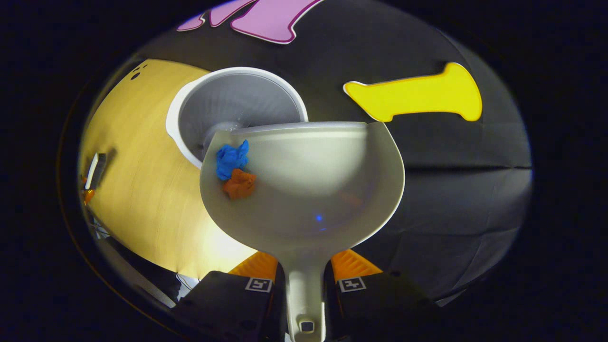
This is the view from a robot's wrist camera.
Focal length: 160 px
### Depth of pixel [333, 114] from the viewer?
Approx. 37.9 centimeters.

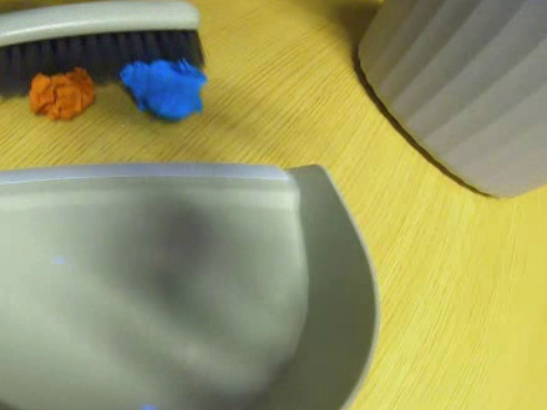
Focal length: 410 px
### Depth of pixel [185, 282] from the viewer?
Approx. 16.3 centimeters.

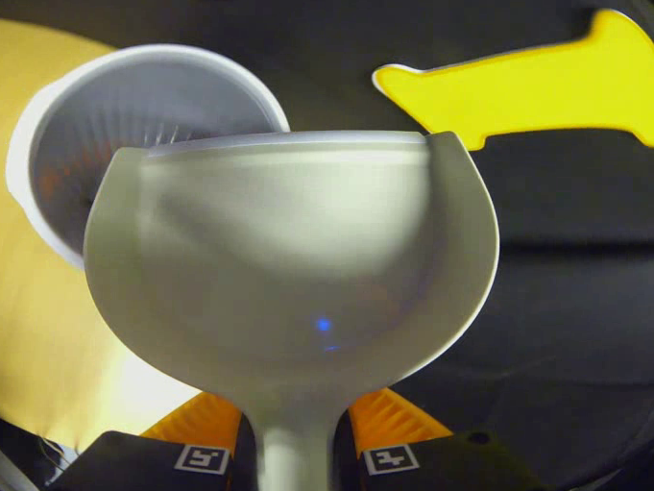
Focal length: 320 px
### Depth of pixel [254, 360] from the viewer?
Approx. 13.8 centimeters.

